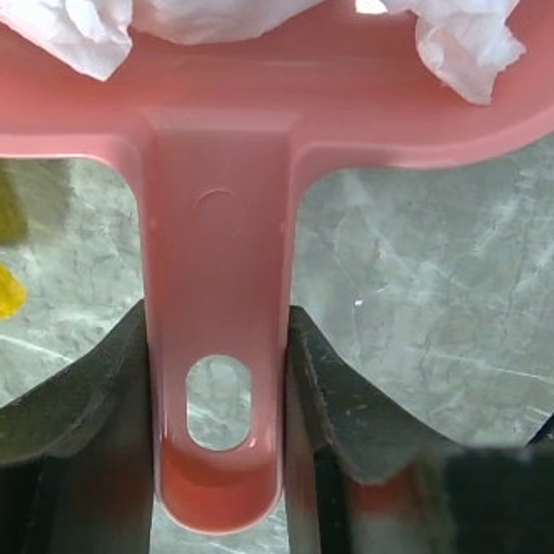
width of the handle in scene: 2.5 cm
